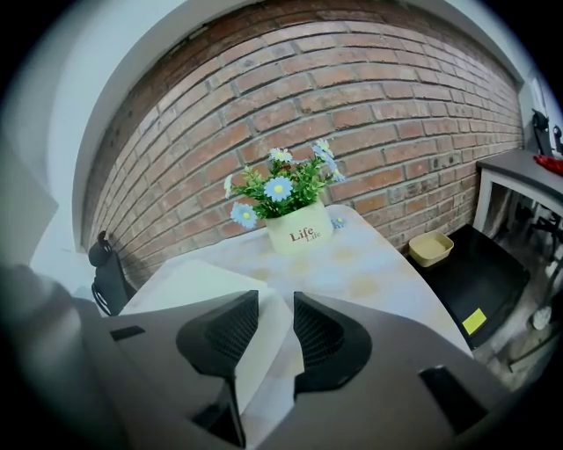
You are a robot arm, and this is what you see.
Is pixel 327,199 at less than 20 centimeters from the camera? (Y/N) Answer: N
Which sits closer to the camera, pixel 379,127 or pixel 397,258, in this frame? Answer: pixel 397,258
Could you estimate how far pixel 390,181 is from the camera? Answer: 30.8 centimeters
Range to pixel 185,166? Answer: 33.2 centimeters
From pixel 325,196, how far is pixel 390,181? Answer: 20.3 centimeters
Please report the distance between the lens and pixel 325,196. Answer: 34.6 centimeters
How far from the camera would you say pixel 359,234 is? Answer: 21.8 centimeters
